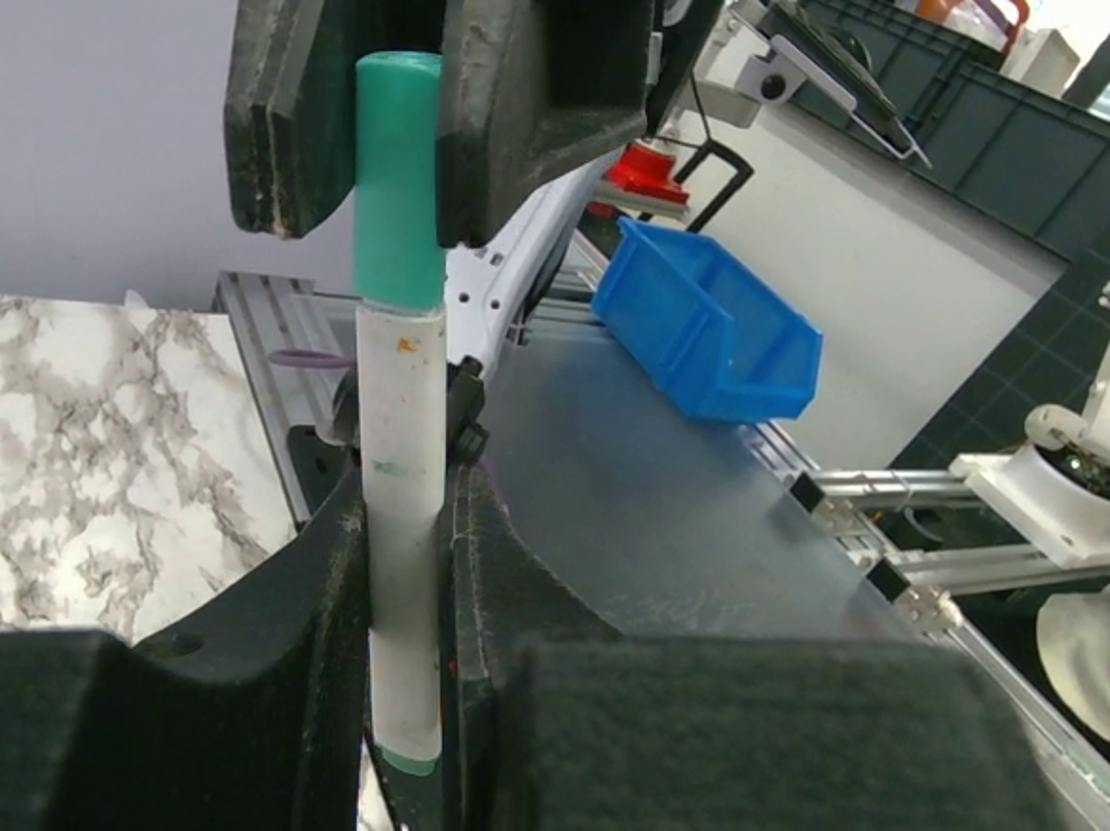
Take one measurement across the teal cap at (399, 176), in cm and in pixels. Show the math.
True size: about 3.1 cm
Edges: (399, 54), (399, 306)
Apparent size = 306 - 54 = 252 px
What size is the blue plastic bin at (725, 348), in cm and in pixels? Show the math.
True size: about 26.0 cm
Edges: (616, 252), (798, 413)
Apparent size = sqrt((798 - 616)^2 + (413 - 252)^2) = 243 px
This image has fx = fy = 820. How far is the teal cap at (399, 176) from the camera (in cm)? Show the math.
Depth = focal length * true size / apparent size = 820 * 3.1 / 252 = 10.1 cm
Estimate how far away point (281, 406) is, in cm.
62.2
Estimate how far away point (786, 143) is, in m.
2.522
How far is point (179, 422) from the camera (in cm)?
57.6
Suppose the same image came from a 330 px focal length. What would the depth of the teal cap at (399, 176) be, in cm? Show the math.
Depth = focal length * true size / apparent size = 330 * 3.1 / 252 = 4.1 cm
